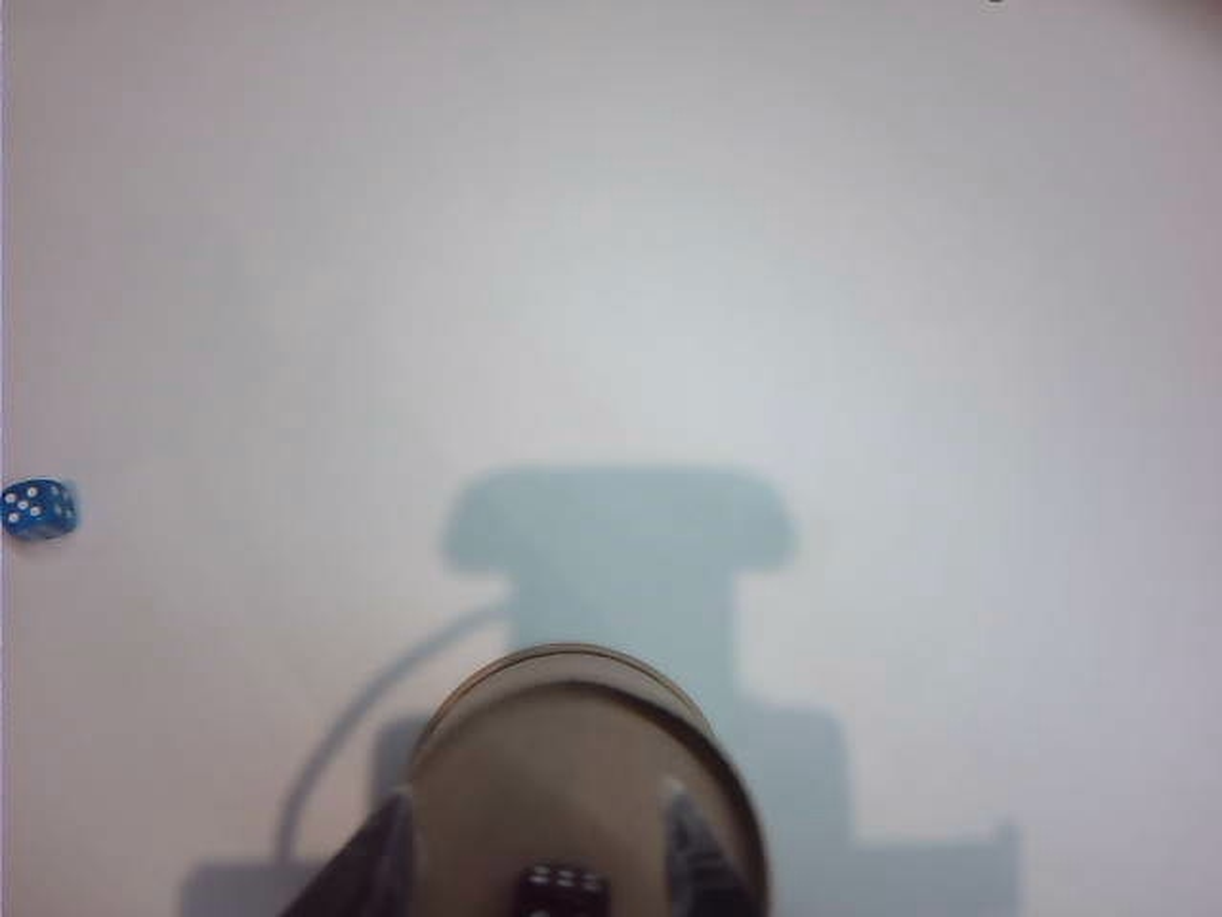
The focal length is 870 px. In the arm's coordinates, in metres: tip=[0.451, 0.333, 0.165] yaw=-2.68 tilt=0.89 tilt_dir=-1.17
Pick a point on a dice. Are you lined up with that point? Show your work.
Dice: at (41, 507)
Spot straight below the gripper: (543, 788)
Error right in the picture ≈ -0.121 m
Error up in the picture ≈ 0.056 m
Picture right, in the arm's axes = (cos(yaw), sin(yaw)) = (cos(-2.68), sin(-2.68)) = (-0.895, -0.445)
Picture up, in the arm's axes = (-sin(yaw), cos(yaw)) = (0.445, -0.895)
Move = error right × picture right + error up × picture up = -0.121 × (-0.895, -0.445) + 0.056 × (0.445, -0.895) = (0.133, 0.004) m
New position = tip + move = (0.451, 0.333) + (0.133, 0.004) = (0.584, 0.337) m
Length of the move = √(0.133² + 0.004²) = 0.133 m
Lined up (within 0.02 m)? 0.133 ≥ 0.02, so no
